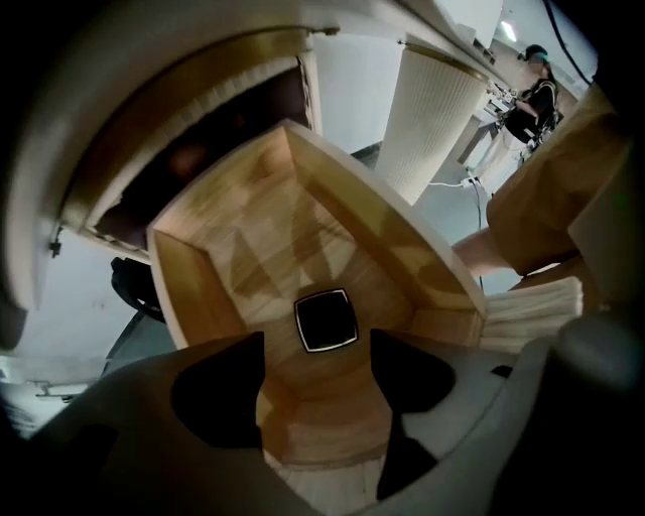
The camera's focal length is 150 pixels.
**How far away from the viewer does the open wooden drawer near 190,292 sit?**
0.143 m

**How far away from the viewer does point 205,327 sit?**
0.131 m

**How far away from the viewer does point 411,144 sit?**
0.432 m

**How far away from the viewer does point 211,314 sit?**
0.151 m

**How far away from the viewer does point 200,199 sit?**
0.160 m

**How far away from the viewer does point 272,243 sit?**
0.205 m

